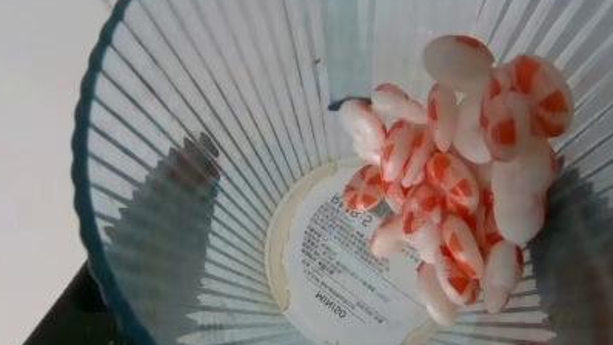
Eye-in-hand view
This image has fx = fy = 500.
Give the depth of pixel (60, 54) relative to the camera. Round it. Tell me briefly.
=> Roughly 25 cm.
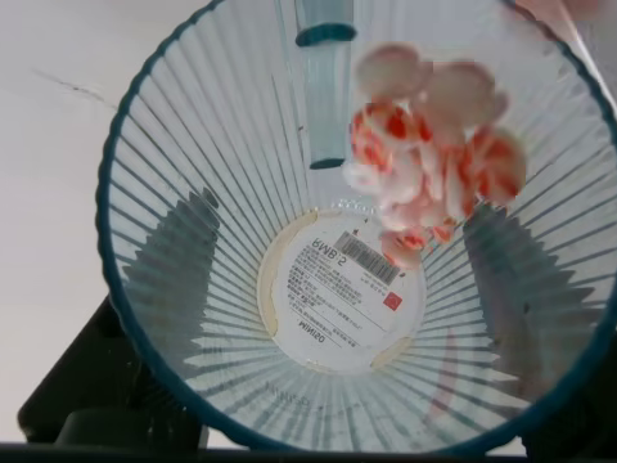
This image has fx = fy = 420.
Give the depth of pixel (10, 359) relative to the camera. Round it. Tell me briefly.
=> Roughly 25 cm.
